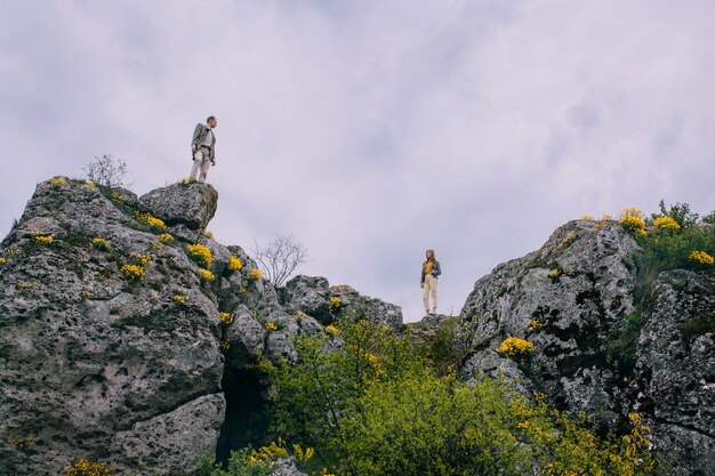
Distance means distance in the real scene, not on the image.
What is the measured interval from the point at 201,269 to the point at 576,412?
1552cm

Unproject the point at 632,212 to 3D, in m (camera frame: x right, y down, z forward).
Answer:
(12.05, -1.10, 22.70)

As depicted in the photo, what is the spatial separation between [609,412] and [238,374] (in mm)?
14169

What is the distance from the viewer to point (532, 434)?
12.8 metres

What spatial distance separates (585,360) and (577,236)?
257 inches

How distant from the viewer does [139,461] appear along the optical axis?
645 inches

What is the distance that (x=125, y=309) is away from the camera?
60.3 ft

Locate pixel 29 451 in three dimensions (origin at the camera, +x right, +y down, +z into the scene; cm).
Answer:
(-986, 641, 1554)

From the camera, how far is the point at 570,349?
18641 millimetres

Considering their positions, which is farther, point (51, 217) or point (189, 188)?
point (189, 188)

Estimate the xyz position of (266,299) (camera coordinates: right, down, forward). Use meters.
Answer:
(-4.62, 3.14, 26.33)

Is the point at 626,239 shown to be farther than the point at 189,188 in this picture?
No

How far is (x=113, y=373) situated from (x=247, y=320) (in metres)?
6.09

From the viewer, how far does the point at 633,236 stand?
2172 cm

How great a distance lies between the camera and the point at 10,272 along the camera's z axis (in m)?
17.5

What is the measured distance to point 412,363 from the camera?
18.6 meters

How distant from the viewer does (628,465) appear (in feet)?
38.5

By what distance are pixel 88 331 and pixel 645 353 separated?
59.0 ft

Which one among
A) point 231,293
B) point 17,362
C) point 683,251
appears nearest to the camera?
point 17,362

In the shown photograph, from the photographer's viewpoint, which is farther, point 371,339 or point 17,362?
point 371,339

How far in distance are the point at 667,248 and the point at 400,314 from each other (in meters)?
16.7

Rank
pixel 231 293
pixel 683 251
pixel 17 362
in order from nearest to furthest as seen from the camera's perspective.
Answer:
pixel 17 362 → pixel 683 251 → pixel 231 293

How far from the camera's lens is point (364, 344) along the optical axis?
66.0ft
